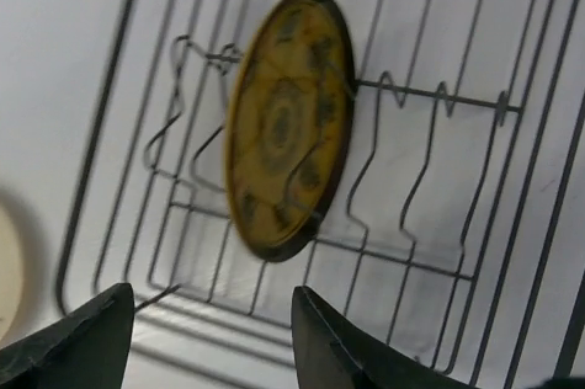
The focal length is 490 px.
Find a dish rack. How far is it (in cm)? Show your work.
Position in the image: (462, 30)
Edges: (94, 119), (572, 171)
Apparent span = √((572 - 94)² + (171 - 119)²) = 481 px
Actual span ≈ 33.8 cm
Depth = focal length · actual span / apparent span = 490 · 33.8 / 481 = 34.4 cm
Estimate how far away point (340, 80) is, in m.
0.30
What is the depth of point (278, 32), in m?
0.24
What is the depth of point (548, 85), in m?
0.31
